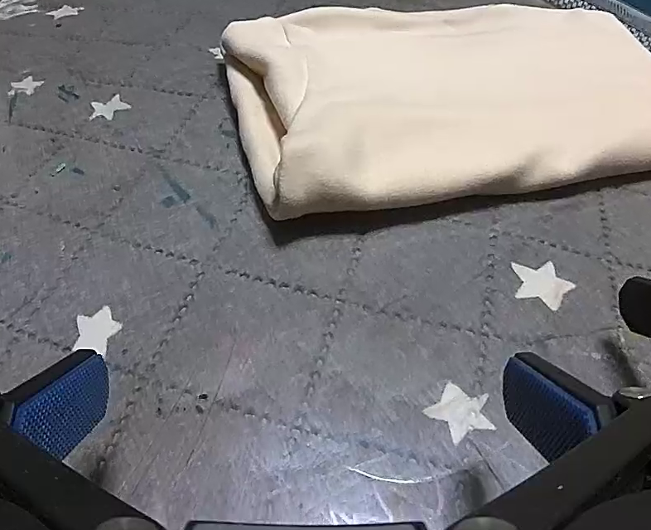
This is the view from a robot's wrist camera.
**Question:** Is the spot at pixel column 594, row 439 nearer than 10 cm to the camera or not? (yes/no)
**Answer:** yes

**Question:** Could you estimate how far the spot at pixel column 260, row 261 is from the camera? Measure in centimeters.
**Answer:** 22.4 cm

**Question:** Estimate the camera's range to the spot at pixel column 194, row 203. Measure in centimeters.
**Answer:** 24.5 cm

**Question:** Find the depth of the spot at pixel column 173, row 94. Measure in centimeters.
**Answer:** 31.0 cm

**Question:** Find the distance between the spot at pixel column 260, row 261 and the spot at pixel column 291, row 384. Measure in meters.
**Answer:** 0.054 m

